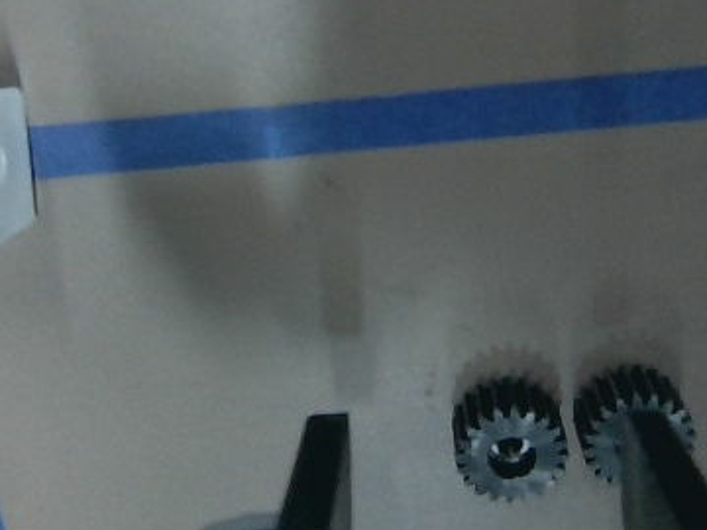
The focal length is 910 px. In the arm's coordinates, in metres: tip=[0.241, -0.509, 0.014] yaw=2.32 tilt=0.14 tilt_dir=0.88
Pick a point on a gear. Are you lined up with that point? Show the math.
Gear: at (507, 423)
Spot straight below the gripper: (477, 414)
Error right in the image ≈ 0.006 m
Error up in the image ≈ -0.001 m
Image right, in the arm's axes = (cos(yaw), sin(yaw)) = (cos(2.32), sin(2.32)) = (-0.681, 0.732)
Image up, in the arm's axes = (-sin(yaw), cos(yaw)) = (-0.732, -0.681)
Move = error right × image right + error up × image up = 0.006 × (-0.681, 0.732) + (-0.001) × (-0.732, -0.681) = (-0.003, 0.005) m
New position = tip + move = (0.241, -0.509) + (-0.003, 0.005) = (0.238, -0.504) m
Distance to move = √((-0.003)² + 0.005²) = 0.006 m
Lined up (within 0.02 m)? 0.006 < 0.02, so yes
